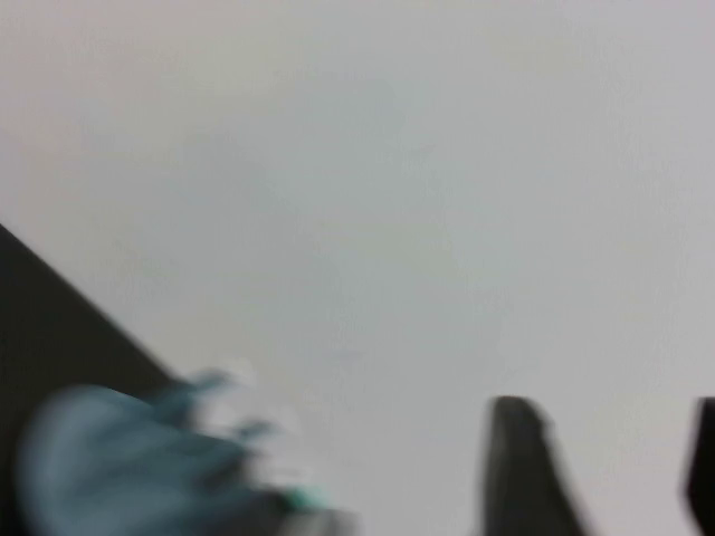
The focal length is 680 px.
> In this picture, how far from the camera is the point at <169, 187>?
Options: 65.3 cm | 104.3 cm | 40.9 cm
65.3 cm
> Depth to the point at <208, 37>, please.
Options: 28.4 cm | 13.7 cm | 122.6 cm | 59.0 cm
59.0 cm
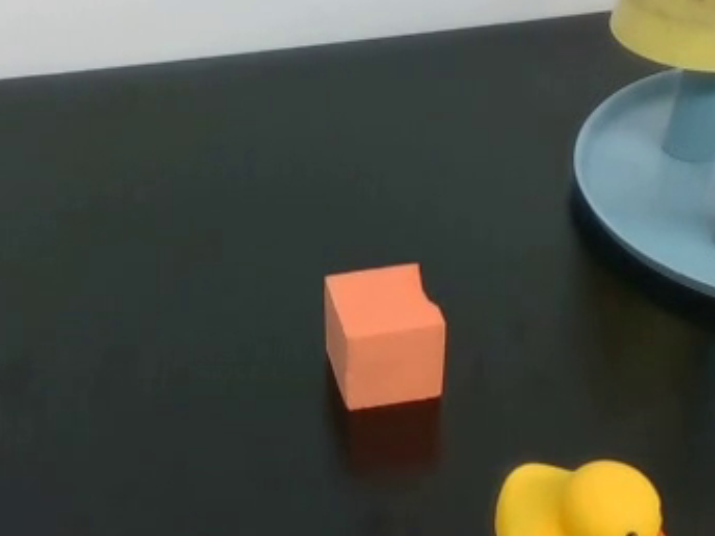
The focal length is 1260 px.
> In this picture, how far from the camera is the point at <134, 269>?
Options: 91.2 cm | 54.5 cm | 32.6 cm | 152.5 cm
54.5 cm
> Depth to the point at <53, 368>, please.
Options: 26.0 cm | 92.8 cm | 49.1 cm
49.1 cm
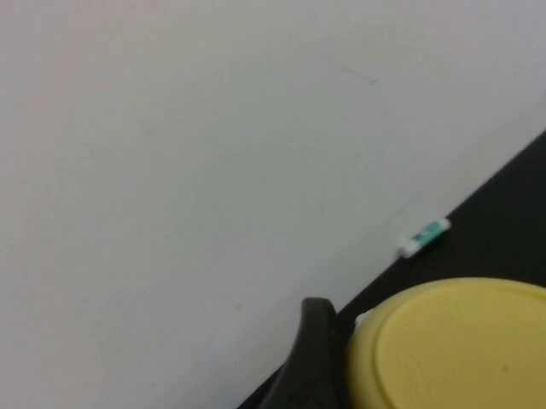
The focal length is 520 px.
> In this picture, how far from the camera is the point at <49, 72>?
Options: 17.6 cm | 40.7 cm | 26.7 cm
40.7 cm
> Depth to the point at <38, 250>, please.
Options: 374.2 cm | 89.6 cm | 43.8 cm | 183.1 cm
43.8 cm
